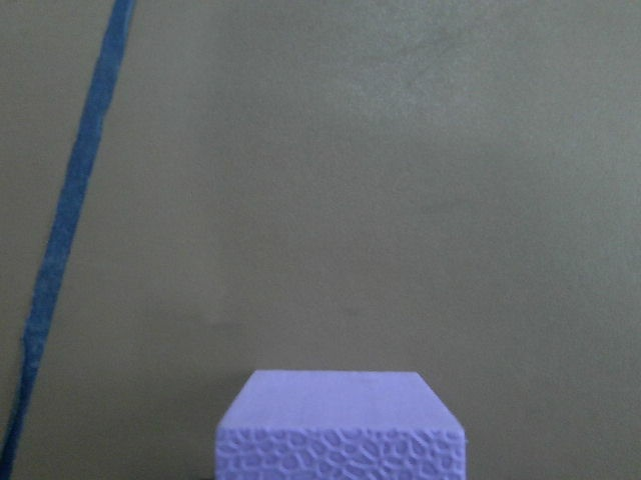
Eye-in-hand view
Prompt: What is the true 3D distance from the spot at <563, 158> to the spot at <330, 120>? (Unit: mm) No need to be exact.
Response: 90 millimeters.

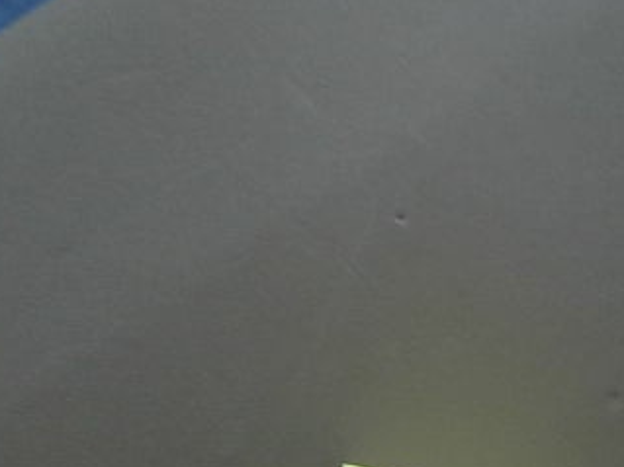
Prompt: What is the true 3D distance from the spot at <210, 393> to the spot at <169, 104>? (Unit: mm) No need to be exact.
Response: 68 millimeters.

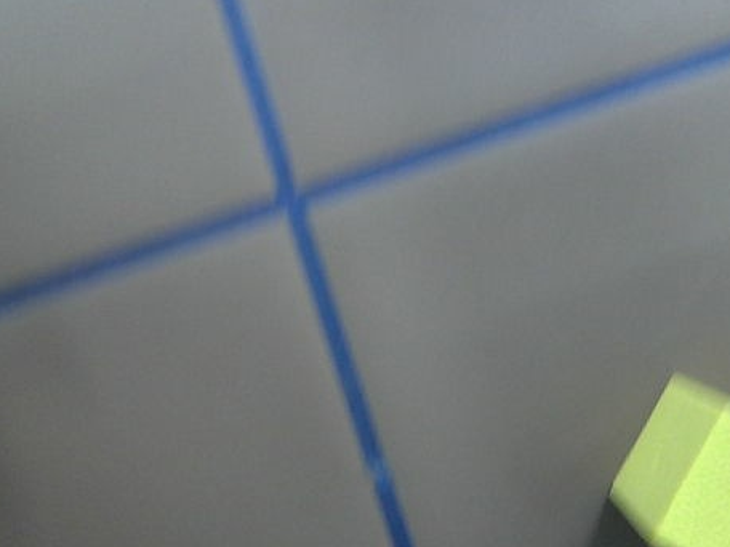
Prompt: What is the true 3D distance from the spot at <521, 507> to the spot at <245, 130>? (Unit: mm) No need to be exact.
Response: 223 millimeters.

